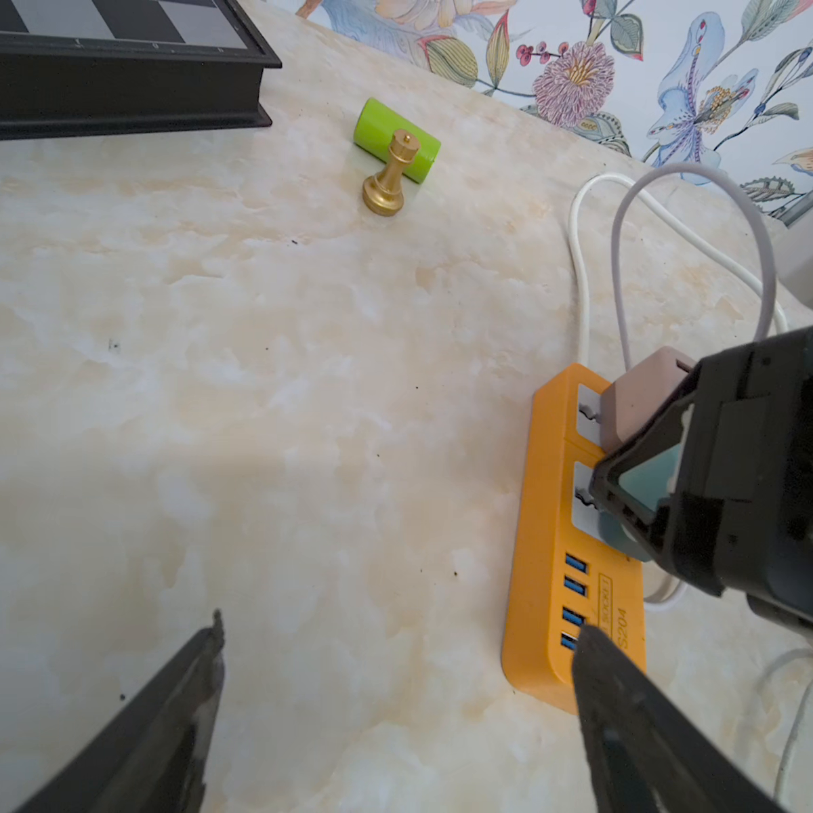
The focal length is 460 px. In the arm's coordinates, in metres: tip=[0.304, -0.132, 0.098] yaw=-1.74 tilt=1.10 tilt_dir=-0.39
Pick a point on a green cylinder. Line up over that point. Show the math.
Green cylinder: pixel (377, 122)
Spot straight below the gripper: (303, 680)
Offset right in the picture ≈ 0.007 m
Offset up in the picture ≈ 0.304 m
Picture right, in the arm's axes = (cos(yaw), sin(yaw)) = (cos(-1.74), sin(-1.74)) = (-0.168, -0.986)
Picture up, in the arm's axes = (-sin(yaw), cos(yaw)) = (0.986, -0.168)
Move = offset right × picture right + offset up × picture up = 0.007 × (-0.168, -0.986) + 0.304 × (0.986, -0.168) = (0.299, -0.058) m
Goal = tip + move = (0.304, -0.132) + (0.299, -0.058) = (0.603, -0.190) m
Length of the move = √(0.299² + (-0.058)²) = 0.305 m
Lined up before the move (within 0.02 m)? 0.305 ≥ 0.02, so no
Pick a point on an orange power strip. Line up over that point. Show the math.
Orange power strip: pixel (576, 582)
Spot straight below the gripper: (303, 680)
Offset right in the picture ≈ 0.106 m
Offset up in the picture ≈ 0.034 m
Picture right, in the arm's axes = (cos(yaw), sin(yaw)) = (cos(-1.74), sin(-1.74)) = (-0.168, -0.986)
Picture up, in the arm's axes = (-sin(yaw), cos(yaw)) = (0.986, -0.168)
Move = offset right × picture right + offset up × picture up = 0.106 × (-0.168, -0.986) + 0.034 × (0.986, -0.168) = (0.016, -0.110) m
Goal = tip + move = (0.304, -0.132) + (0.016, -0.110) = (0.320, -0.242) m
Length of the move = √(0.016² + (-0.110)²) = 0.111 m
Lined up before the move (within 0.02 m)? 0.111 ≥ 0.02, so no
